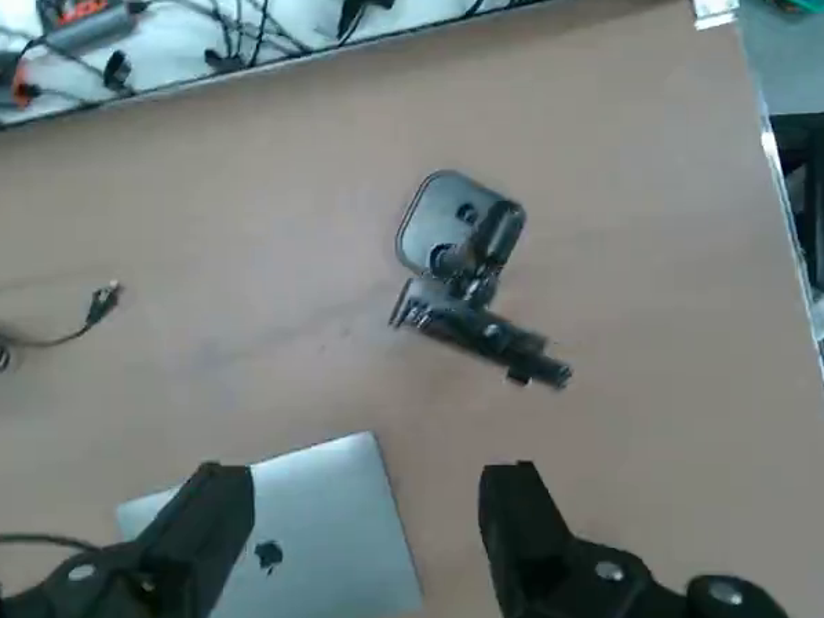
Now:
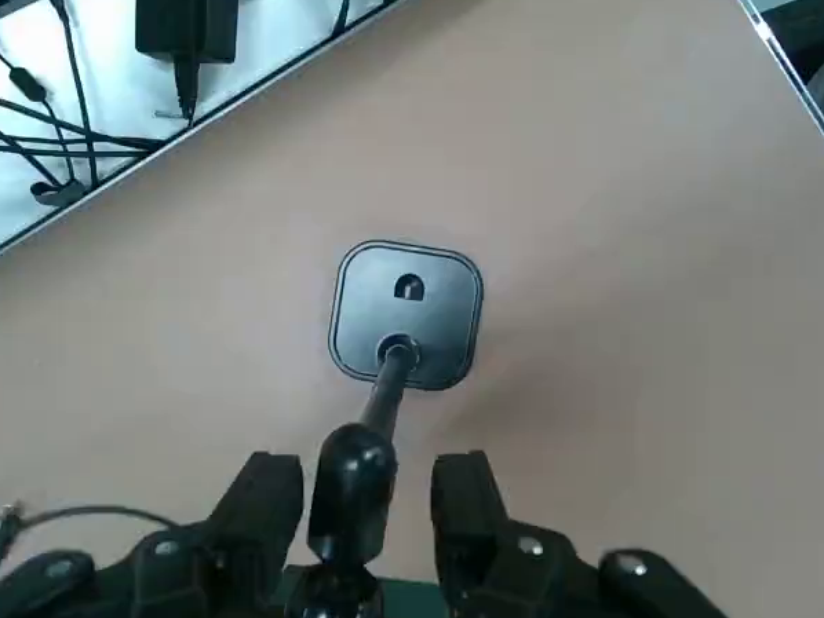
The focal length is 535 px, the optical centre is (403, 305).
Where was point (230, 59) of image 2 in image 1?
[388, 7]
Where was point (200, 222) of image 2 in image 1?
[326, 118]
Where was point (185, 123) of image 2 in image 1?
[336, 42]
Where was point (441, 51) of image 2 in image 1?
[540, 54]
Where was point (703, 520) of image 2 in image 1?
[621, 446]
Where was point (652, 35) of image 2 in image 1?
[689, 93]
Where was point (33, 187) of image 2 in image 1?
[206, 51]
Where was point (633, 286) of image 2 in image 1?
[622, 265]
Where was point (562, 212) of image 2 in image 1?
[590, 197]
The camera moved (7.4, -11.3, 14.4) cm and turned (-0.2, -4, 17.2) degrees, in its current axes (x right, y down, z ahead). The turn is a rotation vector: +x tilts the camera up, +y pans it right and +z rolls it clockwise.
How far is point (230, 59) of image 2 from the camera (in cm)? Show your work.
Same point in image 1: (388, 7)
Lens distortion: small
With the camera's turn undone = (388, 7) rotated by (0.2, 4, -17.2) degrees = (337, 18)
Disparity in x = 337 - 230 = 107 px
Pixels from centre = 337 - 403 = -66 px
Depth = (focal length * move right - pixels from centre * move ahead) / disparity = (535 * 7.4 - (-66) * 14.4) / 107 = (3959 - (-950.4)) / 107 = 4909.4 / 107 = 45.9 cm
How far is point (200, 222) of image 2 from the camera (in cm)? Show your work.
Same point in image 1: (326, 118)
Lens distortion: small
With the camera's turn undone = (326, 118) rotated by (0.2, 4, -17.2) degrees = (312, 143)
Disparity in x = 312 - 200 = 112 px
Pixels from centre = 312 - 403 = -91 px
Depth = (focal length * move right - pixels from centre * move ahead) / disparity = (535 * 7.4 - (-91) * 14.4) / 112 = (3959 - (-1310.4)) / 112 = 5269.4 / 112 = 47.0 cm
